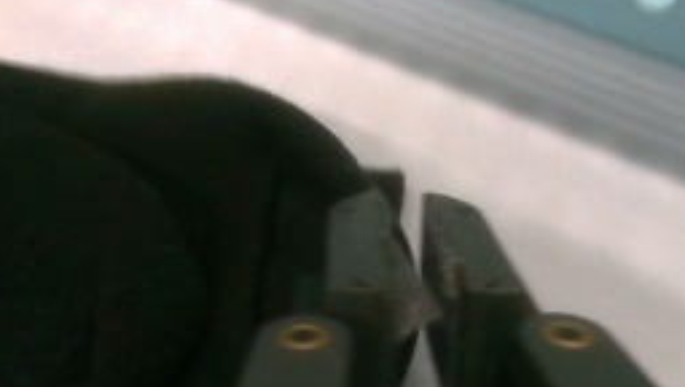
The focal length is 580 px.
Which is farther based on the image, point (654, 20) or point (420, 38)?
point (420, 38)

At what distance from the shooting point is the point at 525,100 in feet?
0.500

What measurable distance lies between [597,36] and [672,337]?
8.1cm

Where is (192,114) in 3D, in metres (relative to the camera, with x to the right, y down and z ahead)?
(-0.034, -0.018, 0.134)

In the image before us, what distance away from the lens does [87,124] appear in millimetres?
136

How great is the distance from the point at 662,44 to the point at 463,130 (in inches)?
2.15

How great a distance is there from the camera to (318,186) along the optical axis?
12.0 cm

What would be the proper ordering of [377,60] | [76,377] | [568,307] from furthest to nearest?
[377,60] → [568,307] → [76,377]

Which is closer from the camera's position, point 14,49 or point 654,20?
point 654,20

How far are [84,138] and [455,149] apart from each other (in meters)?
0.089

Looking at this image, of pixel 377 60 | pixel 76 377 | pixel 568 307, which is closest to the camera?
pixel 76 377

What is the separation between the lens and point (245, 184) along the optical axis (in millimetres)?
125

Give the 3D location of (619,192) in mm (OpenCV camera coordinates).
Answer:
(67, 0, 140)

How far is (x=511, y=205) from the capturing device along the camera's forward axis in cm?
14.1

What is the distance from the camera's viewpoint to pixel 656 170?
0.142 meters

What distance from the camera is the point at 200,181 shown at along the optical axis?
0.419 feet

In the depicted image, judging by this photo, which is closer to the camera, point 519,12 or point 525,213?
point 525,213

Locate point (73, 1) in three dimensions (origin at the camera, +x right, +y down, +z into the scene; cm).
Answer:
(-8.2, -5.9, 17.9)

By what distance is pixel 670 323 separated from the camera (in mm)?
127

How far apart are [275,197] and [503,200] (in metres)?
0.056

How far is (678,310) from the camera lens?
5.03 inches

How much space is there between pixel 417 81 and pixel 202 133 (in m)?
0.060
